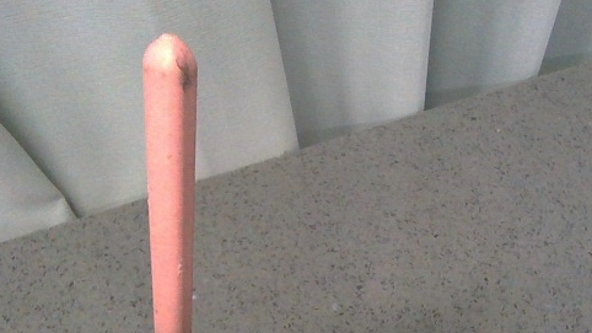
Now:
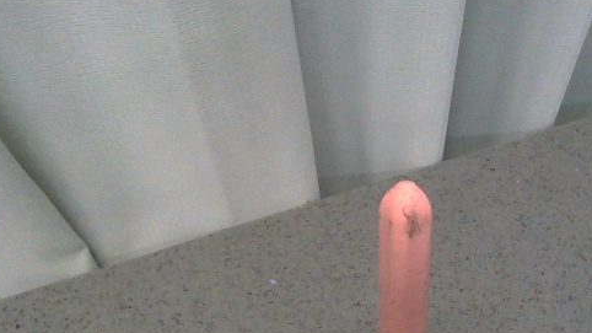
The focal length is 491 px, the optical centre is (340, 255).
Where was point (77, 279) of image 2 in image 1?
[55, 229]
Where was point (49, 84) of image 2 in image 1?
[10, 22]
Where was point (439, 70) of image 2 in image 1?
[414, 12]
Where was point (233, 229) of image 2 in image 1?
[210, 179]
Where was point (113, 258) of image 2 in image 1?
[91, 208]
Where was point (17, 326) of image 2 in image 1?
out of view
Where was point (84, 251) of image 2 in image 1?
[60, 201]
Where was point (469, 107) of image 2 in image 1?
[453, 57]
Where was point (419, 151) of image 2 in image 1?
[399, 101]
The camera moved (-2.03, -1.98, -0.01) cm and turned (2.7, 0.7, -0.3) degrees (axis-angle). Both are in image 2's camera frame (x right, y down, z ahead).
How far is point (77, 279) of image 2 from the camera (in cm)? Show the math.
Same point in image 1: (55, 229)
Lens distortion: small
Corrected for the turn = (55, 229) rotated by (-2.7, -0.7, 0.3) degrees = (47, 251)
Disparity in x = 47 - 77 = -30 px
Pixels from centre = 47 - 340 = -293 px
Depth = (focal length * move right - pixels from centre * move ahead) / disparity = (491 * (-2.03) - (-293) * (-0.01)) / (-30) = (-996.73 - 2.93) / (-30) = -999.66 / (-30) = 33.3 cm
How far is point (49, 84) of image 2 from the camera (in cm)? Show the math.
Same point in image 1: (10, 22)
Lens distortion: small
Corrected for the turn = (10, 22) rotated by (-2.7, -0.7, 0.3) degrees = (9, 46)
Disparity in x = 9 - 49 = -40 px
Pixels from centre = 9 - 340 = -331 px
Depth = (focal length * move right - pixels from centre * move ahead) / disparity = (491 * (-2.03) - (-331) * (-0.01)) / (-40) = (-996.73 - 3.31) / (-40) = -1000.04 / (-40) = 25.0 cm
